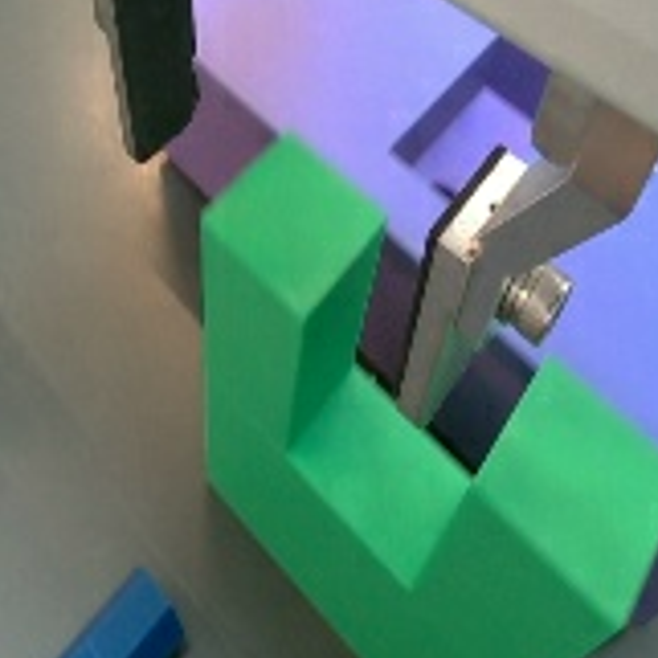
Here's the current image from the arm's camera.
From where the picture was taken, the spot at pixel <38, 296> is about 24.0 cm away.
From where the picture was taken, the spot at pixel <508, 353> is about 19.6 cm away.
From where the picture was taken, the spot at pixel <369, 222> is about 14.3 cm away.
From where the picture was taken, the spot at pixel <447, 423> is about 23.3 cm away.
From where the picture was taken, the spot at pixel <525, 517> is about 11.8 cm away.
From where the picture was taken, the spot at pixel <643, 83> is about 7.0 cm away.
